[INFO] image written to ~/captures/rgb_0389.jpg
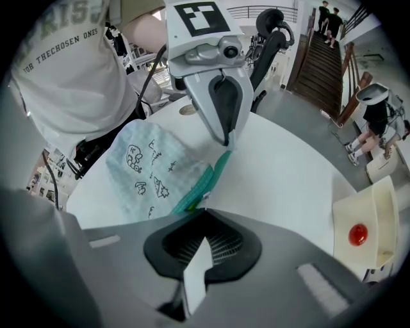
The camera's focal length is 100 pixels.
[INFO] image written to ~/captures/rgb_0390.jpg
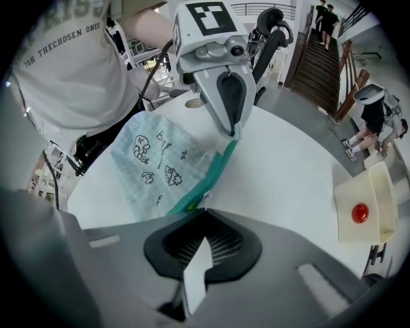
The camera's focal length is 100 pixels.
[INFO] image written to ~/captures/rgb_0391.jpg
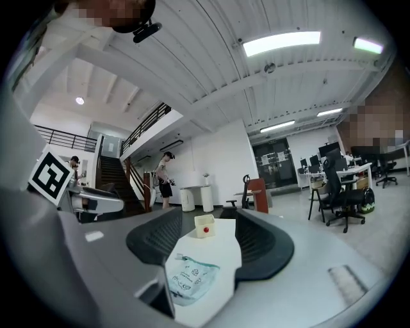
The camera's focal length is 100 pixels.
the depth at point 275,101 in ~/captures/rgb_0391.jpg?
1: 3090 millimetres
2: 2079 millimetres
2
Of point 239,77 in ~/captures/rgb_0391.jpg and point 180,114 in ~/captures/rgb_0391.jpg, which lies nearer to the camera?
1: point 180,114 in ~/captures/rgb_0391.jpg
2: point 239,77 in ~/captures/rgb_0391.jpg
2
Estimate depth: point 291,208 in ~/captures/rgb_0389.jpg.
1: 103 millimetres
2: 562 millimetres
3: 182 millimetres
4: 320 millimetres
1
